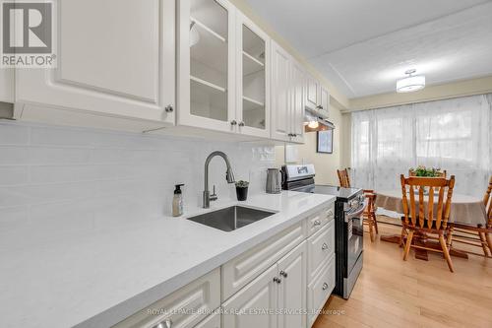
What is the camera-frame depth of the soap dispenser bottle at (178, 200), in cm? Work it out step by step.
Edges: (178, 183), (177, 216)
Actual span across the line of sight ≈ 18.5 cm
Apparent span = √((178 - 177)² + (216 - 183)²) = 33 px
Focal length ≈ 200 px
Depth = focal length × actual span / apparent span = 200 × 18.5 / 33 = 112.1 cm
